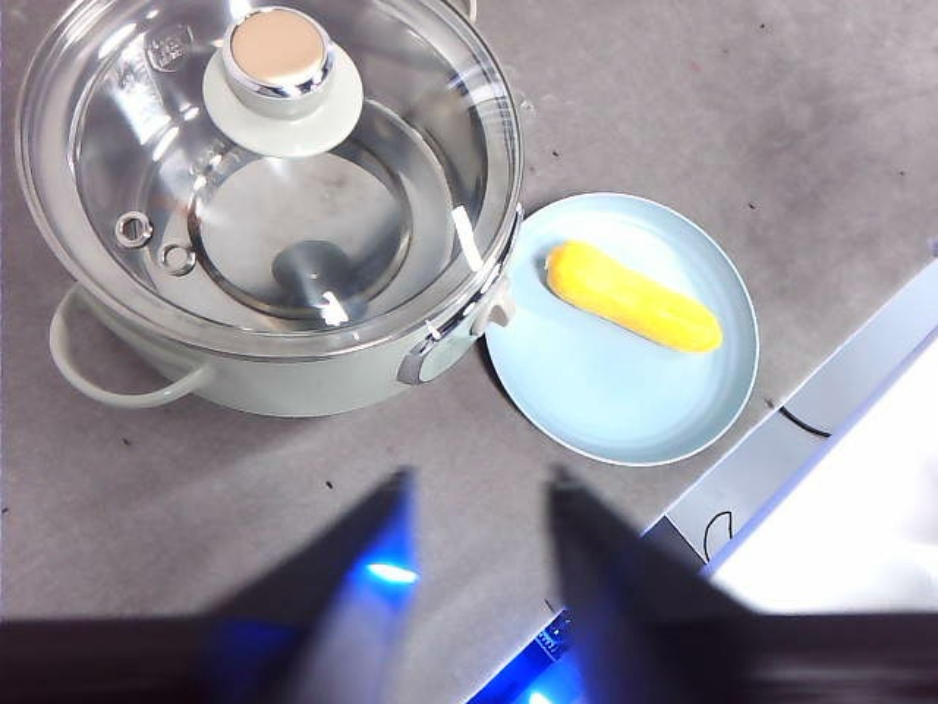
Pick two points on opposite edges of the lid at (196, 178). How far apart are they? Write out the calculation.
True size ≈ 23.5 cm
Edges: (22, 178), (519, 178)
Size in pixels = 519 - 22 = 497 px
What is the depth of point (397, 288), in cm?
40.0
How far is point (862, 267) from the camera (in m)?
0.53
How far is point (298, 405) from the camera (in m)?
0.36
